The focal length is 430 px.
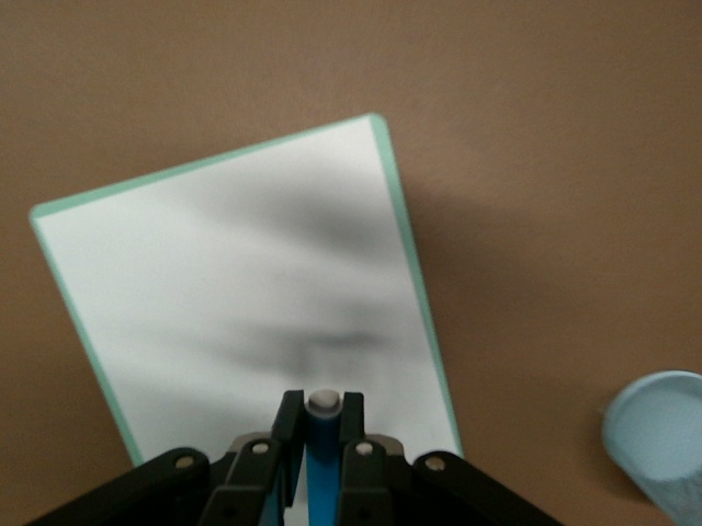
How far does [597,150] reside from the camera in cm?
25.0

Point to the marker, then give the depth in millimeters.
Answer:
(325, 470), 159 millimeters

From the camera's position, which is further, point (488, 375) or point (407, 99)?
point (488, 375)

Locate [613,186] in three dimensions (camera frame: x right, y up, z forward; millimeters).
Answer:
(157, 47, 254)

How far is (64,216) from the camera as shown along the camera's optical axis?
0.26 m

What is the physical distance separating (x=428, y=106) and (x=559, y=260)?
0.12 meters

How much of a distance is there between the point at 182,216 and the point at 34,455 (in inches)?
8.08

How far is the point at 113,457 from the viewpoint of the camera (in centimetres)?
29.4

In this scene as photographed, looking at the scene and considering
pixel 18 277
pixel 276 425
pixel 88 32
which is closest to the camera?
pixel 276 425

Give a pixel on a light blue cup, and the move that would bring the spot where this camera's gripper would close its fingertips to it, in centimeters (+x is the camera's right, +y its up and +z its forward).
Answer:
(664, 437), offset (21.9, -5.6, 11.8)

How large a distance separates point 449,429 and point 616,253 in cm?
15.6

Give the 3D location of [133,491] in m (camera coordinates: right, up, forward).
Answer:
(-0.052, -0.054, 0.099)

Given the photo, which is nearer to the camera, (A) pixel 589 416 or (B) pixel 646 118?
(B) pixel 646 118

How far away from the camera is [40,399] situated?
286 mm

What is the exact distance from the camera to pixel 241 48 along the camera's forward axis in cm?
23.9

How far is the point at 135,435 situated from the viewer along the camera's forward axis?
0.29 m

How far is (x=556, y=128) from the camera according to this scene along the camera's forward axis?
247 millimetres

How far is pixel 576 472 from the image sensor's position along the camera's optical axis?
0.29 m

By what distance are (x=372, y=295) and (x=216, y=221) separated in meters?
0.11
